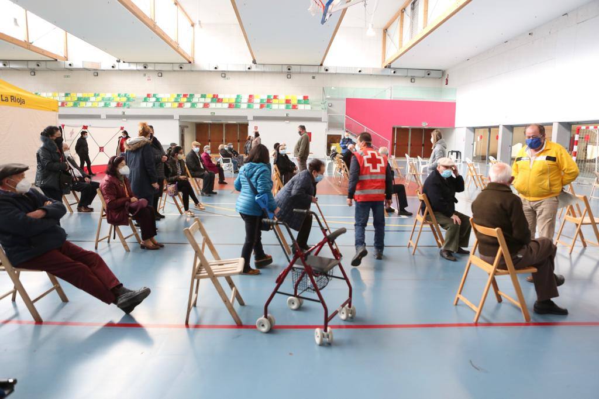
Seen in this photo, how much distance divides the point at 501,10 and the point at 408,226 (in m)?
12.6

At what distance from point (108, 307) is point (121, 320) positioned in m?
0.35

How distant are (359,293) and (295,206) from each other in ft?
4.19

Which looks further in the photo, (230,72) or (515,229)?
(230,72)

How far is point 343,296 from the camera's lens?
12.0ft

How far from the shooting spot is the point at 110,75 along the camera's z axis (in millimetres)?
25125

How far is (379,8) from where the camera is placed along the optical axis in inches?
838

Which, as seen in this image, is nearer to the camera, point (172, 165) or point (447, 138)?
point (172, 165)

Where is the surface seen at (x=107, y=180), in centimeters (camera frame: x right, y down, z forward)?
(-261, -26, 493)

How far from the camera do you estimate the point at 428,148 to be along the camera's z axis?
88.3 feet

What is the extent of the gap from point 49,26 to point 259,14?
15797mm

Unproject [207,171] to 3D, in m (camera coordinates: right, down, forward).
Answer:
(-2.58, -0.80, 10.19)

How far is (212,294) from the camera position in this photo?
3686mm

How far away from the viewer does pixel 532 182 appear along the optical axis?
13.5ft

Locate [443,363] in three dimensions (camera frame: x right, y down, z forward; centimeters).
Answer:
(102, 116, 257)

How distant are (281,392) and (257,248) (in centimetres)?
232

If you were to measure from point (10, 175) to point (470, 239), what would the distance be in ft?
19.8

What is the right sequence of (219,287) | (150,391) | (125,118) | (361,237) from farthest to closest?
(125,118)
(361,237)
(219,287)
(150,391)

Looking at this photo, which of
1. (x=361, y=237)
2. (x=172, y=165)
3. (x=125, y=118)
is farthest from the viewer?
(x=125, y=118)

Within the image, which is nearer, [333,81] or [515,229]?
[515,229]

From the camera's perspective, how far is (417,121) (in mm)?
24000

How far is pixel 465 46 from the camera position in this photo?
1981 centimetres

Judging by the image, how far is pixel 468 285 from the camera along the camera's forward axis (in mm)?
3951
